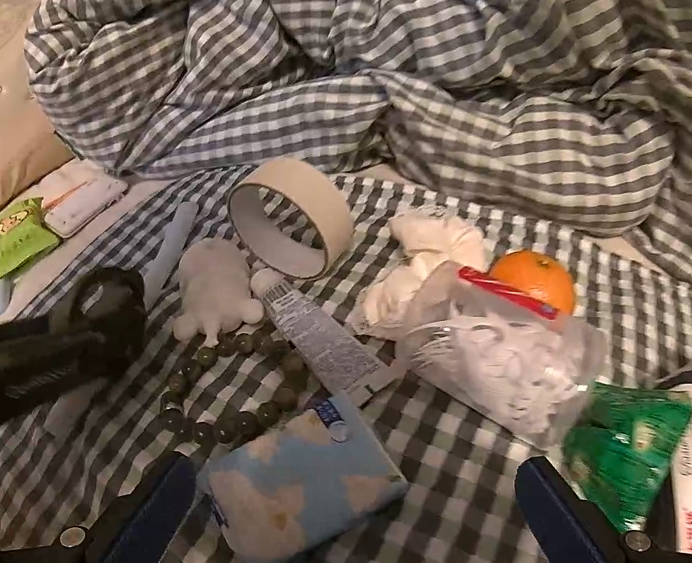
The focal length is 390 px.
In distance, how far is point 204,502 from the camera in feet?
0.485

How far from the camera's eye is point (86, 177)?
48.2cm

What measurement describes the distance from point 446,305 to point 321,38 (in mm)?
307

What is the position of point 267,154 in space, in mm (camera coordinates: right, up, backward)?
(-76, 126, -360)

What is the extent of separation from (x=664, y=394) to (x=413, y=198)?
0.768 feet

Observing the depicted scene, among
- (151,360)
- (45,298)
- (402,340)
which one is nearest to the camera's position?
(402,340)

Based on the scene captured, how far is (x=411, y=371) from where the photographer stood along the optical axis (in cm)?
19.9

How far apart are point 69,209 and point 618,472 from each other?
542mm

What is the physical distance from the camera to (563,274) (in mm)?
196

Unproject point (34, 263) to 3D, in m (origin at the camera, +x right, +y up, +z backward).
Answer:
(-0.348, 0.038, -0.328)

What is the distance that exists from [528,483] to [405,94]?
298 millimetres

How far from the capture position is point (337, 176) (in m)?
0.347

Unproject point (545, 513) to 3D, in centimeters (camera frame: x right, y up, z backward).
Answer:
(5.1, -5.7, -7.6)

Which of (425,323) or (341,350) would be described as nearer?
(425,323)

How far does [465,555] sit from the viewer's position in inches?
4.83

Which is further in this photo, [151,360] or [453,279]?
[151,360]

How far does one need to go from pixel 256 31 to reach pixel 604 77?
0.310 metres

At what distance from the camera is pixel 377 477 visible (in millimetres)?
138

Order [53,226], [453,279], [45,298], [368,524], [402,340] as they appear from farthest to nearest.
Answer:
[53,226], [45,298], [402,340], [453,279], [368,524]

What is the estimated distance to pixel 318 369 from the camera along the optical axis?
20.0 centimetres

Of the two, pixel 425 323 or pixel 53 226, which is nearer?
pixel 425 323

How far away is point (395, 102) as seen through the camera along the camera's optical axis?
293mm

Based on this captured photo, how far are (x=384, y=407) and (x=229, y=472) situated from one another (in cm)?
8.1
